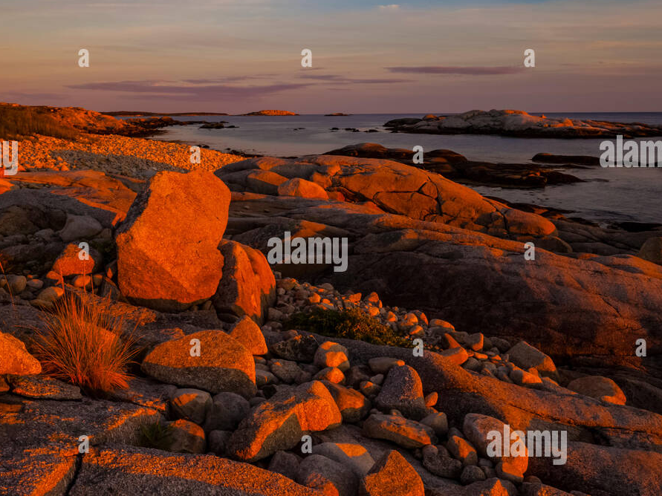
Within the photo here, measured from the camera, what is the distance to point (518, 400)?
6778mm

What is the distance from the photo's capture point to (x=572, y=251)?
20226 millimetres

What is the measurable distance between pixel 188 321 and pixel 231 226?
722 centimetres

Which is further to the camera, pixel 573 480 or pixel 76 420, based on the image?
pixel 573 480

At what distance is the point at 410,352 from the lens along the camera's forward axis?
24.1ft

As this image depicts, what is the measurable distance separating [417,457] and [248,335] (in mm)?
2617

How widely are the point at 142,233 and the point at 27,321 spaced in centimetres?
197

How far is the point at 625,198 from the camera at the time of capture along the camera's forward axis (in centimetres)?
3750

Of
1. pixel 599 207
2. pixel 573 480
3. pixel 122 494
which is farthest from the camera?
pixel 599 207

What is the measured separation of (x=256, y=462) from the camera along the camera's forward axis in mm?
4788

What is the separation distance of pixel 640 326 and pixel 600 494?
6565 millimetres

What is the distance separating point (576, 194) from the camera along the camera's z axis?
1527 inches

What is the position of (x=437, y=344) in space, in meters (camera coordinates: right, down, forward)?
(1.91, 1.75, 9.74)

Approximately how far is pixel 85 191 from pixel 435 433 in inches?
358

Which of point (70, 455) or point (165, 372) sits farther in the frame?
point (165, 372)

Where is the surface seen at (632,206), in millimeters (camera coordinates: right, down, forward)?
(18456, -2460, 34483)

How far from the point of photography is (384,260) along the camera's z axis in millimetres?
13394

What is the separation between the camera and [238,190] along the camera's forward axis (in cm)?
2219

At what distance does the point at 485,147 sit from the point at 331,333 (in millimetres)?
75373

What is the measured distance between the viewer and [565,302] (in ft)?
37.1

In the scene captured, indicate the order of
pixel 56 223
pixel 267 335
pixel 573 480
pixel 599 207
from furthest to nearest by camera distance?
pixel 599 207 > pixel 56 223 > pixel 267 335 > pixel 573 480

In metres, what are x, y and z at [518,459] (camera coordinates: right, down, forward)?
(1.93, 2.19, 5.57)
